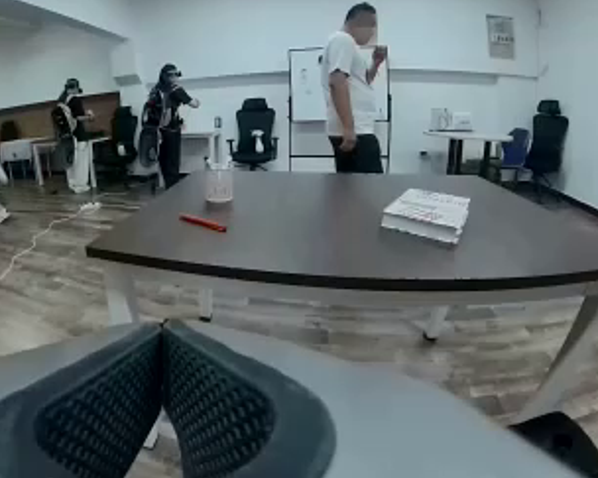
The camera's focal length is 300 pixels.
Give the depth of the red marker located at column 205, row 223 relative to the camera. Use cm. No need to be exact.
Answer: That's 66 centimetres.
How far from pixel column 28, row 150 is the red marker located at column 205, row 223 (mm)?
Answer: 4952 millimetres or so.
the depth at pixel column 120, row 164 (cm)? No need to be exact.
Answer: About 354 centimetres.
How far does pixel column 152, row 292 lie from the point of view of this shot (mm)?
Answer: Somewhere near 1589 millimetres.
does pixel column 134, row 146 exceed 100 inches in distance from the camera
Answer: Yes
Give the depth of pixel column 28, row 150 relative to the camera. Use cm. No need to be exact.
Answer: About 325 centimetres.
